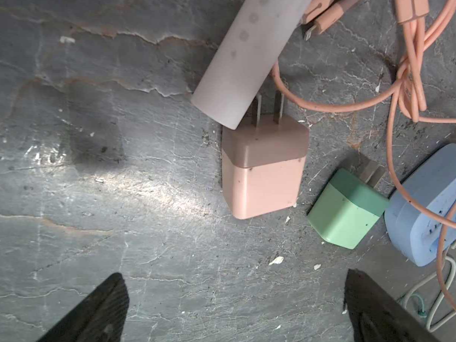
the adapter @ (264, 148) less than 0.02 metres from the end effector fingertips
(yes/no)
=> no
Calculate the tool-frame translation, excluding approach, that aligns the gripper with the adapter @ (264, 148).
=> right by 0.013 metres / up by 0.034 metres
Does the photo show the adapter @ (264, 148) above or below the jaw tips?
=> above
